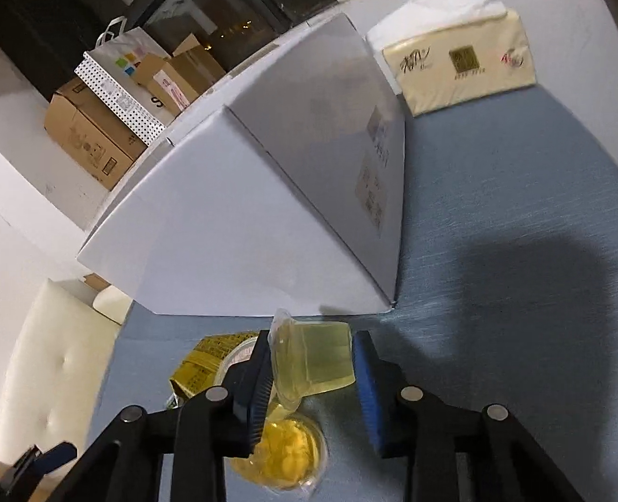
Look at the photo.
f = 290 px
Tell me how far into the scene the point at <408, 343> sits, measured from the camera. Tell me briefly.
Looks like 12.5 centimeters.
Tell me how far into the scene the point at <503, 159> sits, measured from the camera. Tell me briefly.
Looks like 15.3 centimeters.
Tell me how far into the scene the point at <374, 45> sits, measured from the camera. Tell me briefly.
Looks like 19.5 centimeters.
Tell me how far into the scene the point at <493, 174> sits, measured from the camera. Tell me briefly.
Looks like 15.1 centimeters.
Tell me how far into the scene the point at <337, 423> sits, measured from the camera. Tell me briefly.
Looks like 11.9 centimeters.
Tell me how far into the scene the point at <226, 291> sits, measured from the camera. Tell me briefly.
Looks like 16.8 centimeters.
